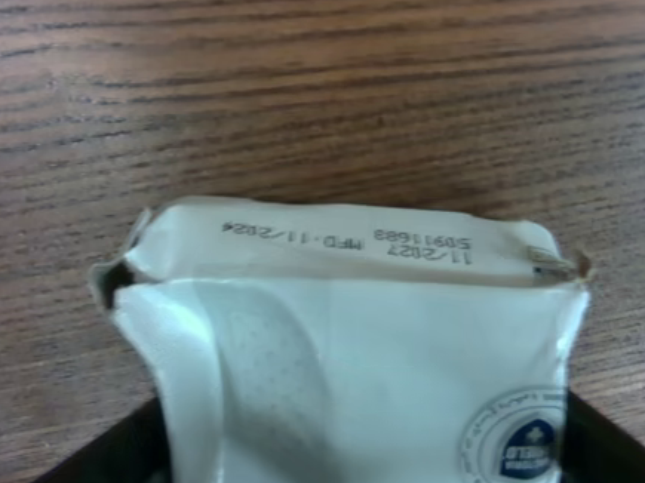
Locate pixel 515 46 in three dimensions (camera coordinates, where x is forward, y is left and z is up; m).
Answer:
(0.089, -0.037, 0.037)

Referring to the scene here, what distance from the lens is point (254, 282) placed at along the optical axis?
6.6cm

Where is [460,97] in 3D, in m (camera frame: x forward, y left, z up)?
(0.092, -0.027, 0.028)

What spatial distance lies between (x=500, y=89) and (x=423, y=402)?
61mm

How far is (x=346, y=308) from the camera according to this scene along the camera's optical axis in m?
0.065

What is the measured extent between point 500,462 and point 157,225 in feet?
0.201

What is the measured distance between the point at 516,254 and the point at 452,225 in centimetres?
1.1

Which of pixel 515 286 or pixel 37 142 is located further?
pixel 37 142

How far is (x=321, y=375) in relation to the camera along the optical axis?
6.7 centimetres

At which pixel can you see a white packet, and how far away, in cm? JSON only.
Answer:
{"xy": [353, 362], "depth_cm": 6.6}

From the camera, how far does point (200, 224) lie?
0.239ft

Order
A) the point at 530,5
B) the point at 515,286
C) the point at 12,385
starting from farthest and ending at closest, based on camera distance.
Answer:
the point at 12,385 > the point at 530,5 > the point at 515,286

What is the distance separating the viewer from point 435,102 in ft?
0.301

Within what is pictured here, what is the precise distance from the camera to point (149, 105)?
0.093 metres

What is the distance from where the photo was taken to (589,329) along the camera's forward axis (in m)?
0.103

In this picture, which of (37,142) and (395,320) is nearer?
(395,320)

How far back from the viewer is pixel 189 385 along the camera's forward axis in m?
0.071

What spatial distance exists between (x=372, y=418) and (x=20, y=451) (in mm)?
88
